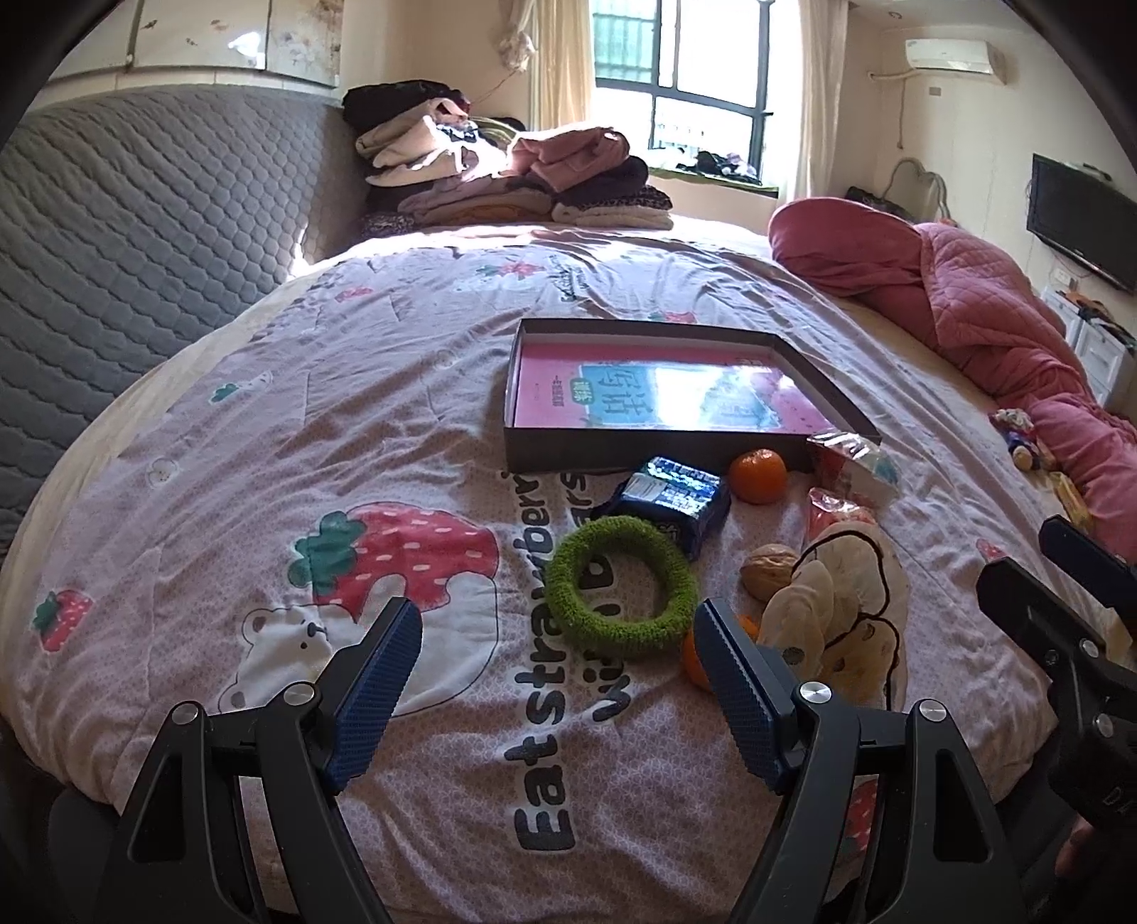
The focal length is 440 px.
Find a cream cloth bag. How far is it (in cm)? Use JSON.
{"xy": [845, 611], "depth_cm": 16.0}
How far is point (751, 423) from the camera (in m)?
0.348
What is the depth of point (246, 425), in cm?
31.6
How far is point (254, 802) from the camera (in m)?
0.117
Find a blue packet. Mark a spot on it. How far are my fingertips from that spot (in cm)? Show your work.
Where the fingertips would meet: at (560, 601), depth: about 13.1 cm
Blue packet: at (671, 495), depth: about 23.8 cm
Forward = object depth - fingertip depth = 23.8 - 13.1 = 10.7 cm
Right of the fingertips: about 6.1 cm
Down from the fingertips: about -3.1 cm
Distance = sqrt(forward^2 + right^2 + down^2) = sqrt(10.7^2 + 6.1^2 + (-3.1)^2) = 12.7 cm
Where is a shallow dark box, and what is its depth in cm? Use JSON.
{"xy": [561, 455], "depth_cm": 28.4}
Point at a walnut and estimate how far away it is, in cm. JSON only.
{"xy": [768, 568], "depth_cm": 20.8}
